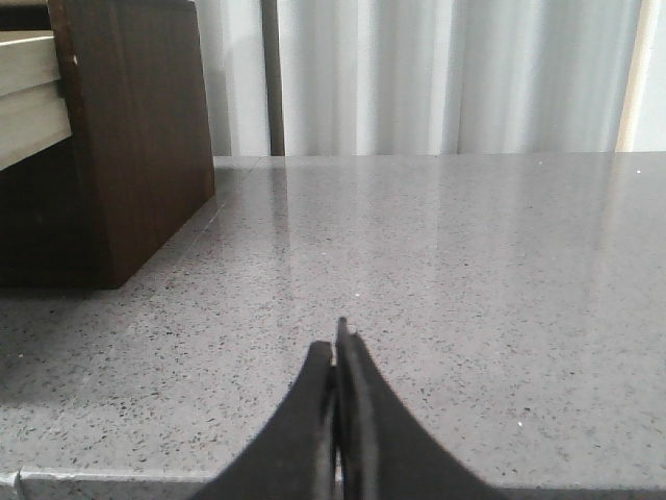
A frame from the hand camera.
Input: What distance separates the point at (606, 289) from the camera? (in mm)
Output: 372
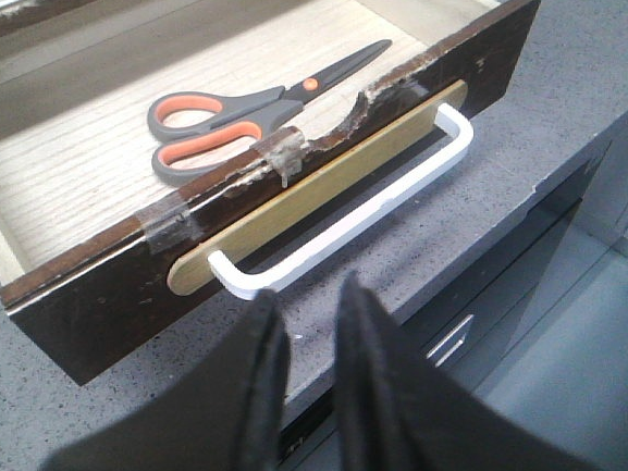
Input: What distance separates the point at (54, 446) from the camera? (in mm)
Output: 345
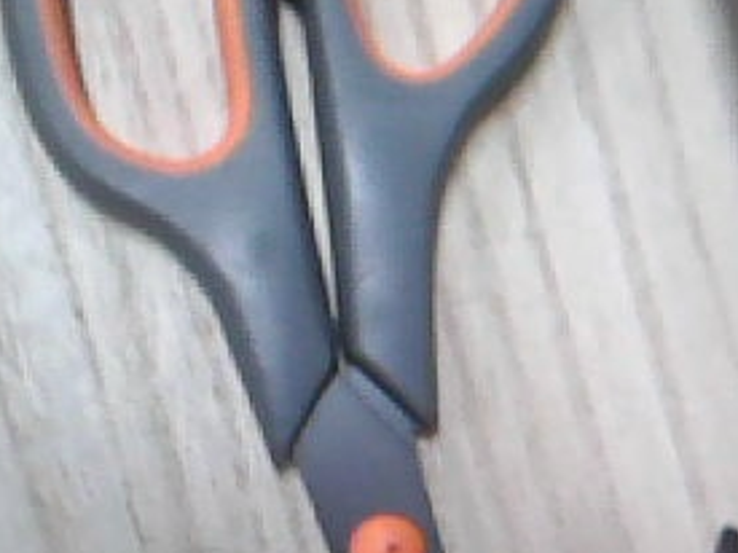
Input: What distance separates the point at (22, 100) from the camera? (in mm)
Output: 175
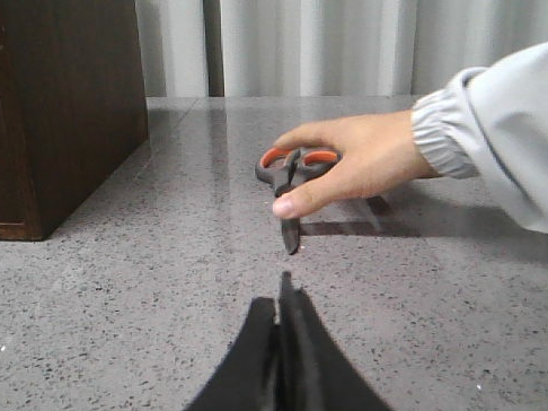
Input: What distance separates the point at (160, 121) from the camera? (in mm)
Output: 683
